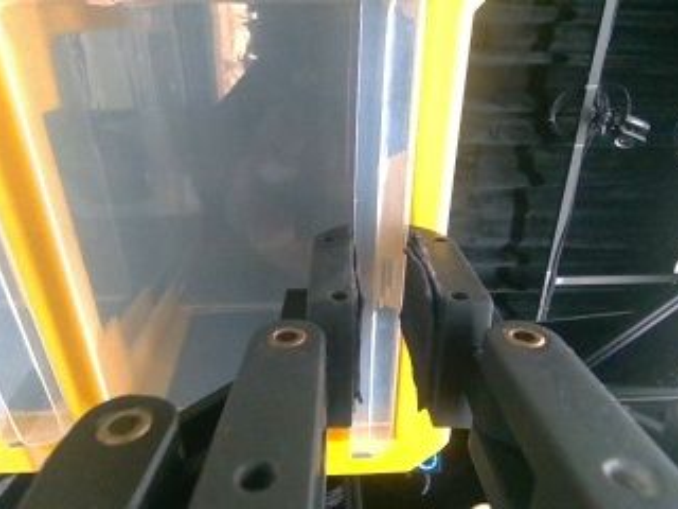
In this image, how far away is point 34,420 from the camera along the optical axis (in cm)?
11.6

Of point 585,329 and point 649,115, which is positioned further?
point 649,115

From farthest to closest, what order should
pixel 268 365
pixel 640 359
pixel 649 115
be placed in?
pixel 649 115
pixel 640 359
pixel 268 365

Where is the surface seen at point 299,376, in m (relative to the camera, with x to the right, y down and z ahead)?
(-0.005, 0.017, 0.063)

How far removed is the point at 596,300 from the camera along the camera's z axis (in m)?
2.050

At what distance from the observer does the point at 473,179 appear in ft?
6.351

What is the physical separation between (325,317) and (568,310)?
226.6cm

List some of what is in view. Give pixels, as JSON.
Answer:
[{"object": "drawer", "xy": [202, 179]}]

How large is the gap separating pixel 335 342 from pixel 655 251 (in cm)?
249.9

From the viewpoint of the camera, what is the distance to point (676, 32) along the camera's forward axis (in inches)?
67.12

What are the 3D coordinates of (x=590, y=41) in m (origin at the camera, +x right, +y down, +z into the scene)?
(0.960, -0.814, 1.742)

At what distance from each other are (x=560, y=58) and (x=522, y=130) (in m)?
0.294

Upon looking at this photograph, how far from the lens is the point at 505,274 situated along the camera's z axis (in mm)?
2114

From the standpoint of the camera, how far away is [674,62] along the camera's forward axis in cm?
174.1

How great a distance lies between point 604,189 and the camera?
1967mm

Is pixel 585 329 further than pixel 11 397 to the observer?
Yes

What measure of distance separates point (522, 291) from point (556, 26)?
111.5 centimetres

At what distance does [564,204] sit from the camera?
6.435 feet
